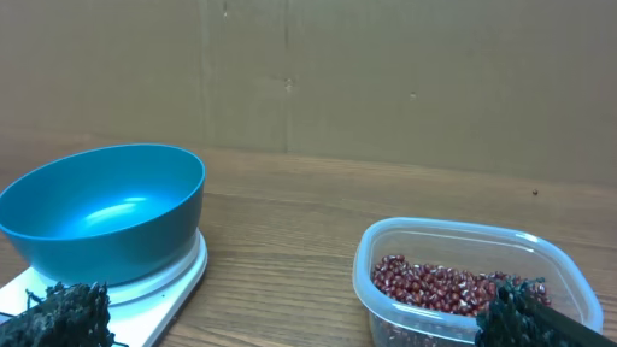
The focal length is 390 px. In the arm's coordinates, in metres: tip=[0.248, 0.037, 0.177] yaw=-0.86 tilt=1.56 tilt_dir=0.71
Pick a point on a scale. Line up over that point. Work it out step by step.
Scale: at (150, 298)
Where the gripper would land: below the picture
Gap right in the picture ≈ -0.124 m
Gap up in the picture ≈ 0.173 m
Picture right, in the arm's axes = (cos(yaw), sin(yaw)) = (cos(-0.86), sin(-0.86)) = (0.652, -0.758)
Picture up, in the arm's axes = (-sin(yaw), cos(yaw)) = (0.758, 0.652)
Move = gap right × picture right + gap up × picture up = -0.124 × (0.652, -0.758) + 0.173 × (0.758, 0.652) = (0.050, 0.207) m
New position = tip + move = (0.248, 0.037) + (0.050, 0.207) = (0.298, 0.244) m
Distance to move = √(0.050² + 0.207²) = 0.213 m
Lined up before moving (within 0.02 m)? 0.213 ≥ 0.02, so no
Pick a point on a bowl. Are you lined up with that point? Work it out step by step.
Bowl: at (95, 216)
Where the gripper would land: below the picture
Gap right in the picture ≈ -0.208 m
Gap up in the picture ≈ 0.261 m
Picture right, in the arm's axes = (cos(yaw), sin(yaw)) = (cos(-0.86), sin(-0.86)) = (0.652, -0.758)
Picture up, in the arm's axes = (-sin(yaw), cos(yaw)) = (0.758, 0.652)
Move = gap right × picture right + gap up × picture up = -0.208 × (0.652, -0.758) + 0.261 × (0.758, 0.652) = (0.062, 0.328) m
New position = tip + move = (0.248, 0.037) + (0.062, 0.328) = (0.310, 0.365) m
Distance to move = √(0.062² + 0.328²) = 0.334 m
Lined up (within 0.02 m)? 0.334 ≥ 0.02, so no
